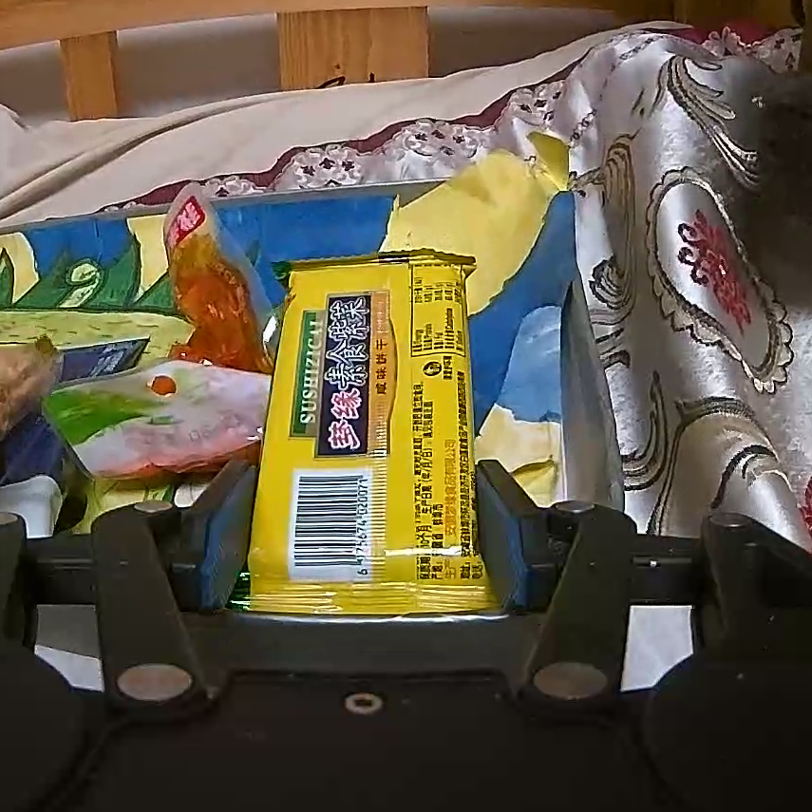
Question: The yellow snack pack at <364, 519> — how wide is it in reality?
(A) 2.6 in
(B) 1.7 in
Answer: B

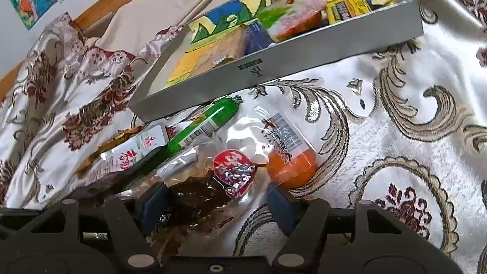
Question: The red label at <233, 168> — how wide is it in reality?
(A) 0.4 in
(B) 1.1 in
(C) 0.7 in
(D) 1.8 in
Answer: B

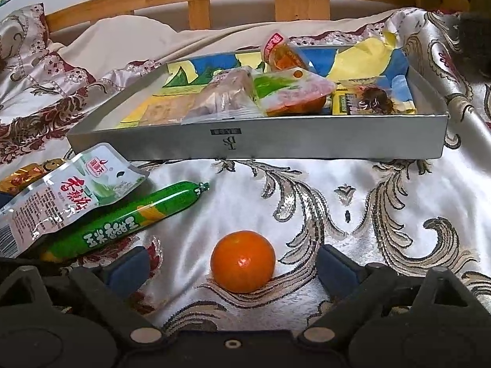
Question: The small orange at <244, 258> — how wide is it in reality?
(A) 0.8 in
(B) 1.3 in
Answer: B

